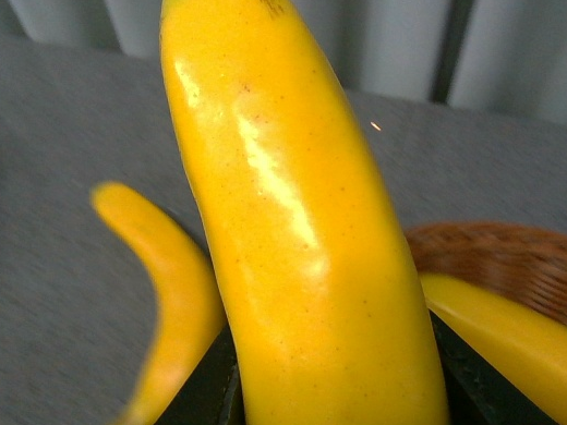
The distance from the camera to point column 533, row 313 minus the distance to point column 301, row 403 comes out to 15cm.
The camera sees point column 203, row 128 at a depth of 8cm.
The distance of point column 272, row 59 from the held banana near column 290, row 257 is about 4cm.
